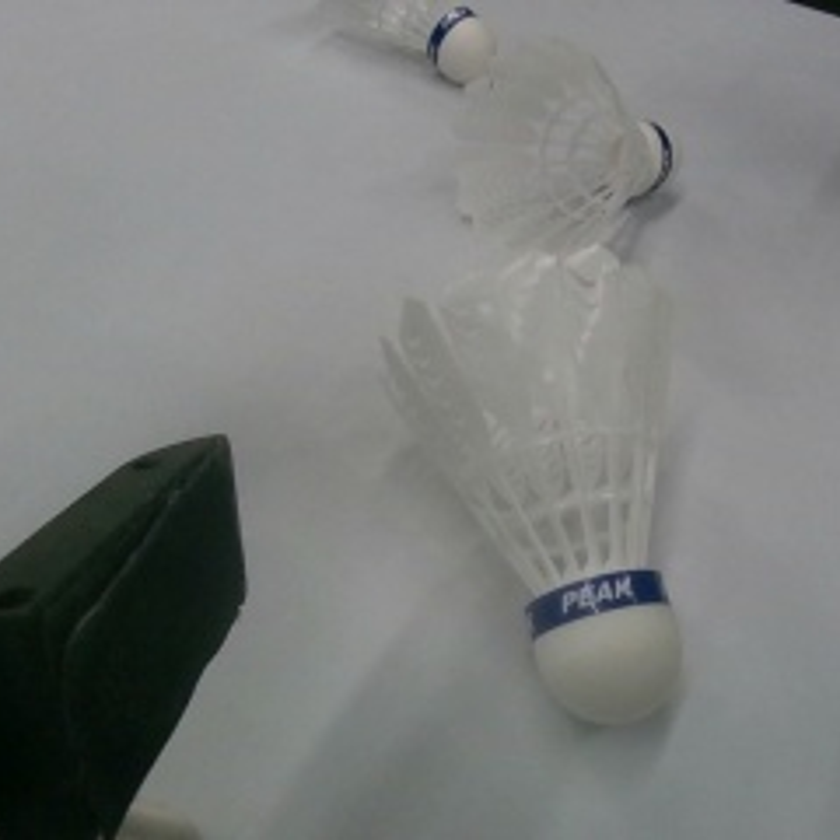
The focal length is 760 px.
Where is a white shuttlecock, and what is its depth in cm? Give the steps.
Position in the image: (526, 365)
Endpoints: (526, 259), (539, 675)
Size in the image = √((539 − 526)² + (675 − 259)²) = 416 px
Actual size ≈ 7.6 cm
Depth = focal length × actual size ÷ size in the image = 760 × 7.6 ÷ 416 = 13.9 cm
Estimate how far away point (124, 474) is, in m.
0.083
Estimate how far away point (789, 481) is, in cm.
19.0
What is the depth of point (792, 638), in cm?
15.9
